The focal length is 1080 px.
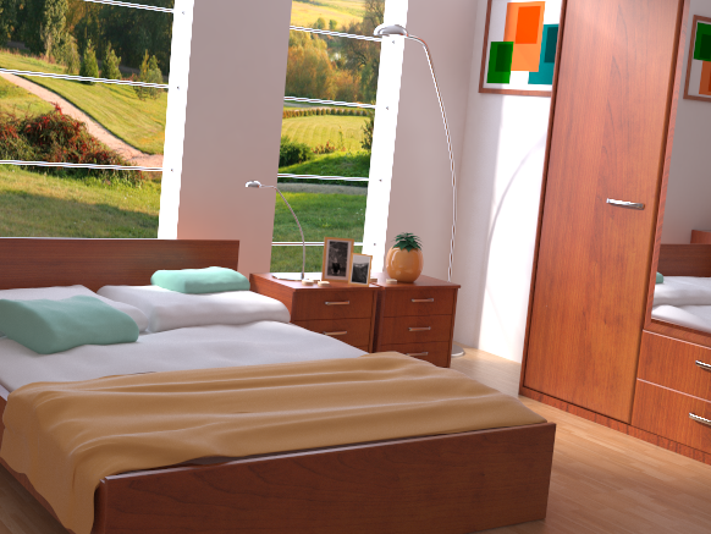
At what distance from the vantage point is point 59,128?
21.7ft

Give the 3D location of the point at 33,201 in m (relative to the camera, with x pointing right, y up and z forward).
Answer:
(-1.98, 0.41, 6.61)

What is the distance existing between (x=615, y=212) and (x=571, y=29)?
0.81m

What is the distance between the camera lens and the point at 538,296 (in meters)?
4.73

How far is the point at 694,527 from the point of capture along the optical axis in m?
3.37

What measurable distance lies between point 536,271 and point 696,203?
2.87ft

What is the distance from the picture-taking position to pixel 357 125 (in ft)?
24.2

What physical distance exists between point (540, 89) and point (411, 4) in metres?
0.79

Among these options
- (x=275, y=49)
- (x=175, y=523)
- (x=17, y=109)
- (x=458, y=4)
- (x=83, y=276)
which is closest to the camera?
(x=175, y=523)

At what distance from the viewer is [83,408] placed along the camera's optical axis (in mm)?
2831

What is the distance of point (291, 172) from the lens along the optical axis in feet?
23.9

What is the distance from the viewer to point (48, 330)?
3.44 meters

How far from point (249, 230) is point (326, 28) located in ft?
8.34

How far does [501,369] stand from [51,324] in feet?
8.20

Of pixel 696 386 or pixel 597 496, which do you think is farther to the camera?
pixel 696 386

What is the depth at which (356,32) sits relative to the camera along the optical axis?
726 centimetres

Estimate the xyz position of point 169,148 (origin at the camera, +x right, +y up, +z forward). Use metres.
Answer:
(-0.86, 0.55, 4.96)

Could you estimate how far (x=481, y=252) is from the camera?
5.69m

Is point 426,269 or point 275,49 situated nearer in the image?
point 275,49

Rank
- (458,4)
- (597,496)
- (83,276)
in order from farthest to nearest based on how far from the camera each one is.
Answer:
(458,4), (83,276), (597,496)

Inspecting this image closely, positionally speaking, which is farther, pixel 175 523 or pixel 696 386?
pixel 696 386

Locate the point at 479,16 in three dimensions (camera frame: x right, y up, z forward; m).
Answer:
(0.65, 1.32, 5.69)

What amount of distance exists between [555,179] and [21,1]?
354 cm
